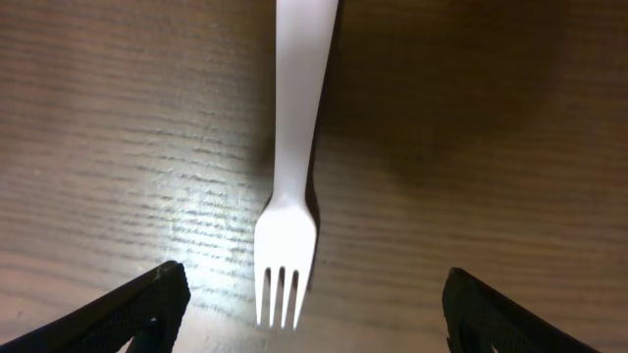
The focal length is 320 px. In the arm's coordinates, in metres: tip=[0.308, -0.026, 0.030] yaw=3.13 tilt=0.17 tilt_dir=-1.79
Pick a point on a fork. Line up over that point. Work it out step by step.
Fork: at (285, 245)
Spot straight below the gripper: (307, 234)
Gap right in the picture: about -0.010 m
Gap up in the picture: about -0.005 m
Picture right, in the arm's axes = (cos(yaw), sin(yaw)) = (cos(3.13), sin(3.13)) = (-1.000, 0.012)
Picture up, in the arm's axes = (-sin(yaw), cos(yaw)) = (-0.012, -1.000)
Move = gap right * picture right + gap up * picture up = -0.010 * (-1.000, 0.012) + (-0.005) * (-0.012, -1.000) = (0.010, 0.005) m
Target = tip + move = (0.308, -0.026) + (0.010, 0.005) = (0.318, -0.021) m
Distance to move = sqrt(0.010^2 + 0.005^2) = 0.011 m
Lined up before the move (within 0.02 m)? 0.011 < 0.02, so yes
